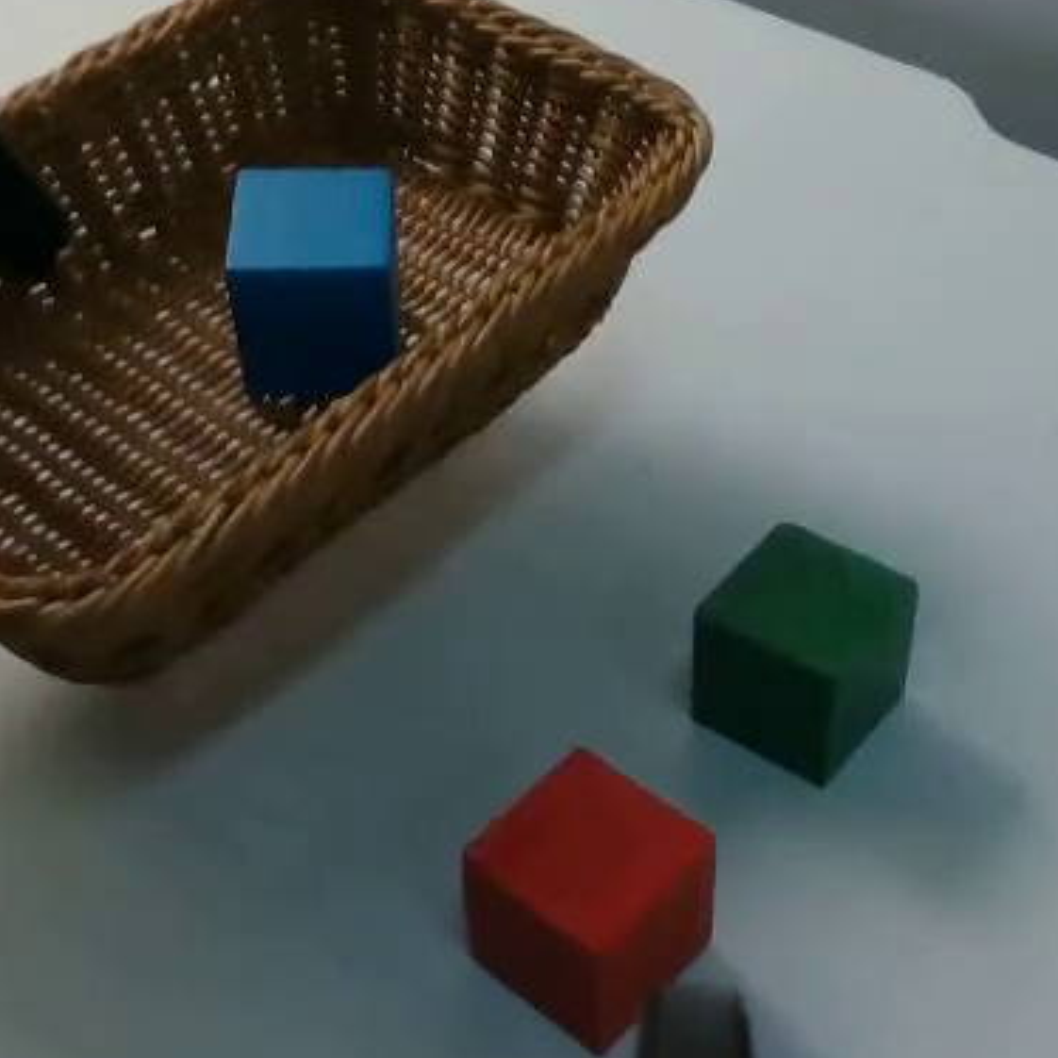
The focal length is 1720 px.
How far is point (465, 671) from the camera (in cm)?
56.5
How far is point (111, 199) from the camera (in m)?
0.587
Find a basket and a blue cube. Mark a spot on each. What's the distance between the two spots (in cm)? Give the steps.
Basket: pixel (482, 383), depth ≈ 51.0 cm
Blue cube: pixel (312, 281), depth ≈ 52.3 cm
Difference in the image plane ≈ 6.1 cm
Depth difference = 52.3 − 51.0 = 1.3 cm
Distance = √(difference in the image plane² + depth difference²) = √(6.1² + 1.3²) = 6.2 cm
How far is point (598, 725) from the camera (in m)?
0.547
